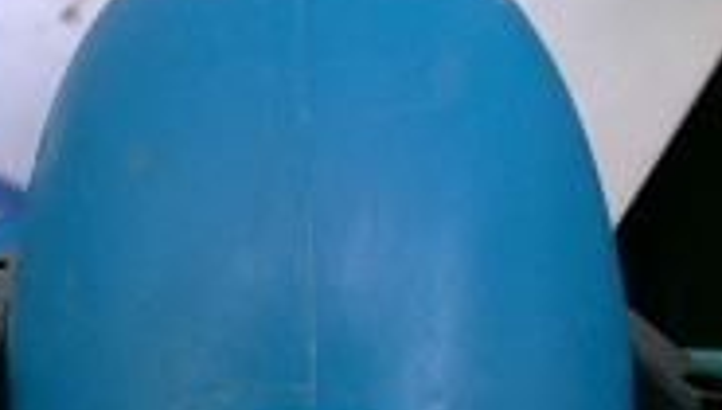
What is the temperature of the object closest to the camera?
The photo cannot show that.
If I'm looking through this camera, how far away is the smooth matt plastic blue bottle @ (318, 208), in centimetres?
7.8 centimetres
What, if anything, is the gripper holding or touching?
The gripper appears to be holding a large, smooth blue object with a rounded shape.
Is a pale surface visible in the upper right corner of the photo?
Yes, a pale surface is visible in the upper right corner.
